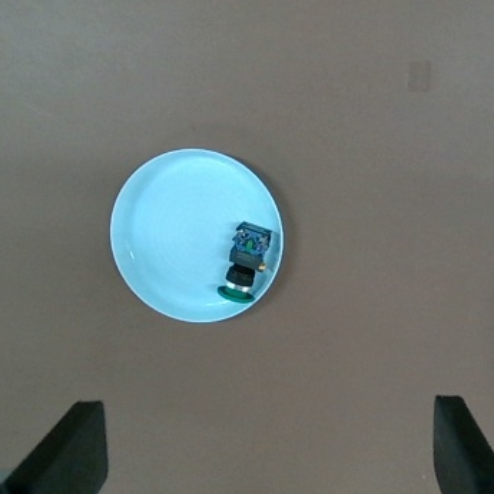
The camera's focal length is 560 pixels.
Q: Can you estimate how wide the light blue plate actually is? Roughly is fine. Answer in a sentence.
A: The light blue plate has a width of 19 cm.
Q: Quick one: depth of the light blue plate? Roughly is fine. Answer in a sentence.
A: In camera coordinates, the light blue plate has a depth of 60 cm.
